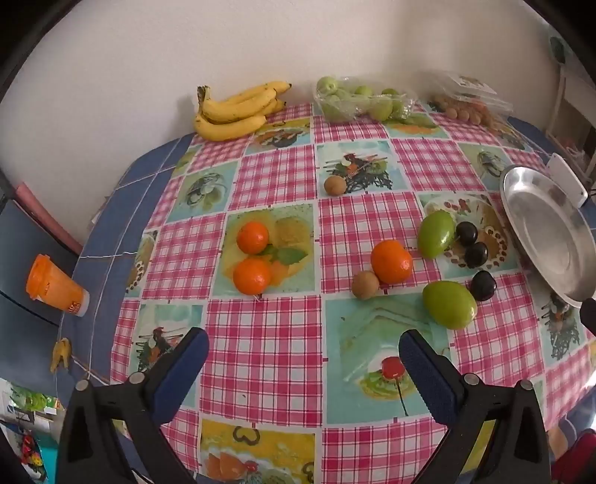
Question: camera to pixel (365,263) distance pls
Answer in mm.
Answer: About 221 mm

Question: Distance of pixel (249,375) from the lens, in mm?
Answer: About 188 mm

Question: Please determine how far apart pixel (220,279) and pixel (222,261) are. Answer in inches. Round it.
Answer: About 1 in

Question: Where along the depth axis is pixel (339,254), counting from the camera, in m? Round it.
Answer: About 0.23 m

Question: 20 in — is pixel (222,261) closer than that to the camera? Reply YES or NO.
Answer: YES

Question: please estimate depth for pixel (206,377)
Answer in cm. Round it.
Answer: About 19 cm

